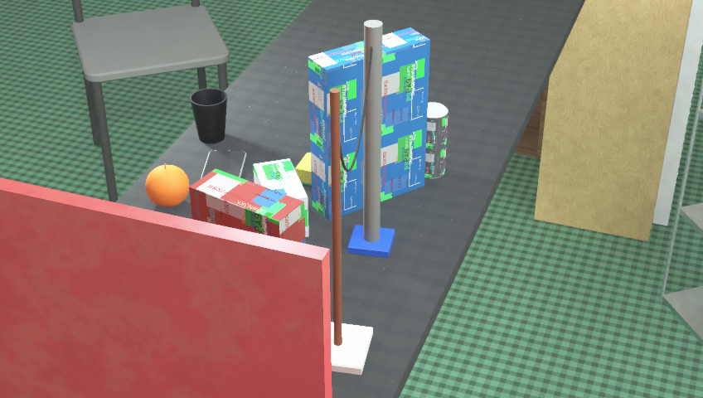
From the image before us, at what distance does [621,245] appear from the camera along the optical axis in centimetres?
329.3

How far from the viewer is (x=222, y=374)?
1.21 m

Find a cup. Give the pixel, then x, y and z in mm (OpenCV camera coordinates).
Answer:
(210, 114), at (-265, -159, 2057)

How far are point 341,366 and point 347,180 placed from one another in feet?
1.33

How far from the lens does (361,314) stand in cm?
167.7

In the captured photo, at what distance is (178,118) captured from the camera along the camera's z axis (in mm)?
3943

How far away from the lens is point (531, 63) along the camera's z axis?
93.83 inches

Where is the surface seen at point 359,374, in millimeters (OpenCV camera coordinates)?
(11, 249, 1563)

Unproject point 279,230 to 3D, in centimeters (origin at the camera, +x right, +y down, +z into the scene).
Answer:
(-9.9, 4.3, 152.5)

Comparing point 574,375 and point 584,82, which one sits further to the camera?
point 584,82

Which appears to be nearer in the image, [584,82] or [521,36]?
[521,36]

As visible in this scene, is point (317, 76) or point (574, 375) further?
point (574, 375)

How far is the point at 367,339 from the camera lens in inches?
63.25

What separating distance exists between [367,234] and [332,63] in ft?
0.93

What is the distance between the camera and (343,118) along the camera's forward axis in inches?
70.65

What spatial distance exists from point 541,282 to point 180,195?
1527 millimetres

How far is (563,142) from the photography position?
127.03 inches

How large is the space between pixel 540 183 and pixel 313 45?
1.13 m
